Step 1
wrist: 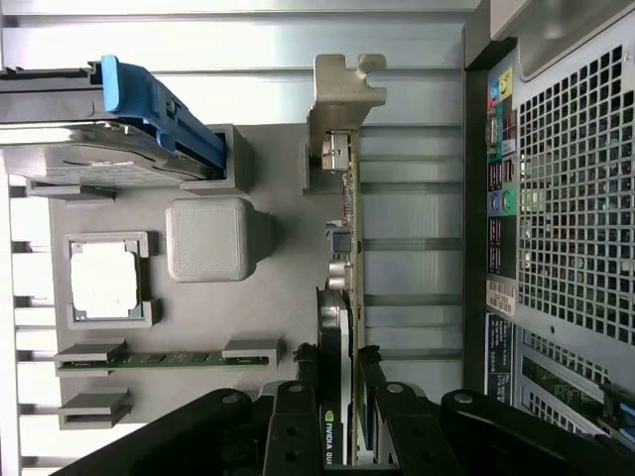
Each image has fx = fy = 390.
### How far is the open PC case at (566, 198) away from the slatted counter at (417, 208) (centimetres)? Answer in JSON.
{"answer_cm": 10.9}

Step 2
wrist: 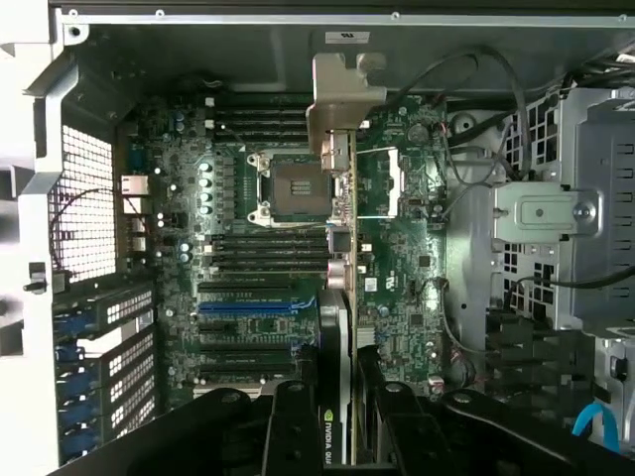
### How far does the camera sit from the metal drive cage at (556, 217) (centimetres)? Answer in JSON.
{"answer_cm": 30.9}

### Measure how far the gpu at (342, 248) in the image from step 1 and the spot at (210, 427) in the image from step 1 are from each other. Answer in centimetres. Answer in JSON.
{"answer_cm": 8.7}

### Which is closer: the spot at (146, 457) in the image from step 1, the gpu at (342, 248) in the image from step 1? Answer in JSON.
{"answer": "spot at (146, 457) in the image from step 1"}

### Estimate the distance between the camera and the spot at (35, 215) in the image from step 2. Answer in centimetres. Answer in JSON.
{"answer_cm": 22.8}

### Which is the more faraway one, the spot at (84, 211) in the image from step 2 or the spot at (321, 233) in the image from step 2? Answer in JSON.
{"answer": "spot at (321, 233) in the image from step 2"}

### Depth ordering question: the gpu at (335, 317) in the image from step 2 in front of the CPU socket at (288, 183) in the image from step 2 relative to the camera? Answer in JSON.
{"answer": true}

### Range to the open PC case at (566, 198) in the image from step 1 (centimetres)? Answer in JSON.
{"answer_cm": 17.6}

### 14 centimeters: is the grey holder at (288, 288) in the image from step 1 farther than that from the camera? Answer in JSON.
{"answer": true}

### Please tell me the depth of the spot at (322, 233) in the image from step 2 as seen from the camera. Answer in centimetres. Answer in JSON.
{"answer_cm": 38.2}

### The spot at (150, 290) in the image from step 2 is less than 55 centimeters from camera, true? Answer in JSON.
{"answer": true}

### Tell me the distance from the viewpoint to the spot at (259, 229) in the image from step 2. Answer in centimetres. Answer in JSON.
{"answer_cm": 38.1}

